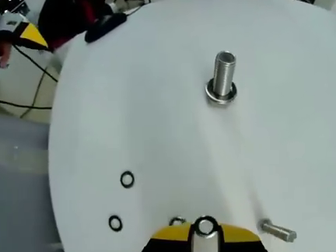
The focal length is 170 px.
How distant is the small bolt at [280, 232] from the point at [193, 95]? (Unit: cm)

It comes to 17.1 centimeters.

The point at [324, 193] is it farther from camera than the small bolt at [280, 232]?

Yes

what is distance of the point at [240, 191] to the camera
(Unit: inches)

5.6 inches from the camera.

